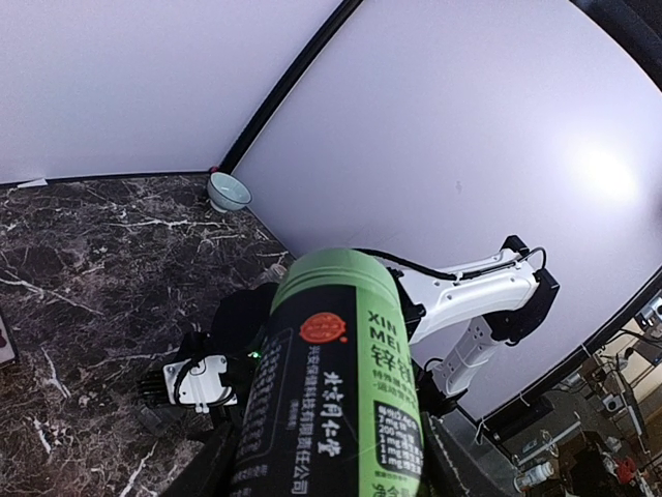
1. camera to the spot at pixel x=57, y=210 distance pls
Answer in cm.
Roughly 46.9 cm.
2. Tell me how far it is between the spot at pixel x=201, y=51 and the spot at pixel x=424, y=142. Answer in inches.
Roughly 20.7 in.
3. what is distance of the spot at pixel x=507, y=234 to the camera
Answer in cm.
Roughly 73.4 cm.
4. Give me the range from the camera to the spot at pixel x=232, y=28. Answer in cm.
Roughly 60.0 cm.
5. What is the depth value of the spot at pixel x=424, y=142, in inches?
Roughly 30.5 in.
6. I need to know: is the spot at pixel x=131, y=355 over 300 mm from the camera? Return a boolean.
True
